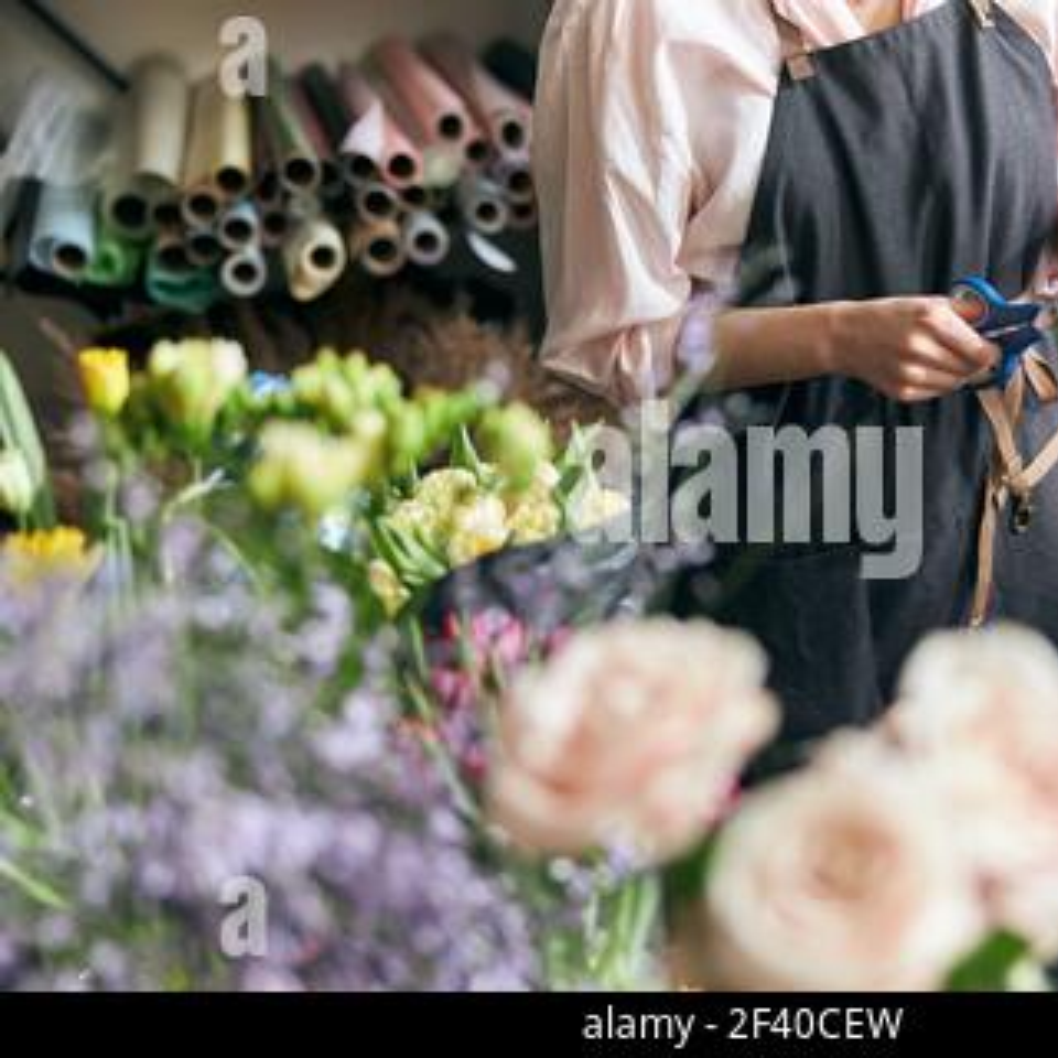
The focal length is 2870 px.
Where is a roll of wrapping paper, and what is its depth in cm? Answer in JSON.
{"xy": [147, 147], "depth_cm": 334.0}
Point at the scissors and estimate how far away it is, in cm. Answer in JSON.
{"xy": [1036, 315], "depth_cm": 222.7}
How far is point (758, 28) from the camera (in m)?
2.42
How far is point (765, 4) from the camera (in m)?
2.42
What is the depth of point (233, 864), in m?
1.64
